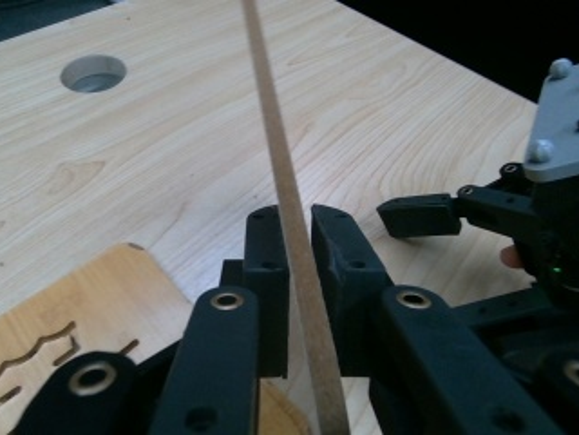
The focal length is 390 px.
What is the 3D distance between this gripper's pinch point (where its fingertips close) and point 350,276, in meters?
0.037

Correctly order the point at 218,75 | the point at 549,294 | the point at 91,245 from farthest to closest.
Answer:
the point at 218,75 > the point at 91,245 > the point at 549,294

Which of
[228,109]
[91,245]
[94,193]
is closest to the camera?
[91,245]

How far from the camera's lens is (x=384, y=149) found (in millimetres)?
282

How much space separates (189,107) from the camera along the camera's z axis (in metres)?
0.283

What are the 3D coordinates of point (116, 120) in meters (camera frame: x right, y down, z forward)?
(-0.121, -0.068, 0.266)

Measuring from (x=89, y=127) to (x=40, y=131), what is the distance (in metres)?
0.032

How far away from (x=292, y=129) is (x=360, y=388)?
0.577 ft

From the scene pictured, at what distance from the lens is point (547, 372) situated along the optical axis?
59 mm

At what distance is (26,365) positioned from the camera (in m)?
0.162

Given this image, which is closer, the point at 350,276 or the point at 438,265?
the point at 350,276

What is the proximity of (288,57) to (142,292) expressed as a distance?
238 mm

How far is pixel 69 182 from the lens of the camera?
0.231 metres

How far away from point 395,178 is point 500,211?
3.54 inches

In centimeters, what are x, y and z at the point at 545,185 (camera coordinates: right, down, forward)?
(7.5, -0.9, 12.1)

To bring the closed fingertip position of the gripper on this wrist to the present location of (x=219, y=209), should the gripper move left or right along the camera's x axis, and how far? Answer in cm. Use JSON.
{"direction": "left", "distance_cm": 4.2}

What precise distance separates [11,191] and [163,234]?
0.098 metres

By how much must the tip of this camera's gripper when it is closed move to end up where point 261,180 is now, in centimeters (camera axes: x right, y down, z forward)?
(-1.8, -3.1, 13.7)

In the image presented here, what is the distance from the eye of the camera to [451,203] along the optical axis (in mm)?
207

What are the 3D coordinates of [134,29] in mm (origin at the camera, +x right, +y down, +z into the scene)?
(-136, -164, 333)

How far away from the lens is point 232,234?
0.225 metres

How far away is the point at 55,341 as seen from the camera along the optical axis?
0.555 feet

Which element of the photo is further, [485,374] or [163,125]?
[163,125]

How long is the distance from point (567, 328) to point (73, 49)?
0.359m

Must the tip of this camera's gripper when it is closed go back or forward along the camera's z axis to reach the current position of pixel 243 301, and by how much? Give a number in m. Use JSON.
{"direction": "back", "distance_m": 0.043}

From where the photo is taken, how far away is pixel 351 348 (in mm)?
82

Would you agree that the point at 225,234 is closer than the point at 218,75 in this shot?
Yes
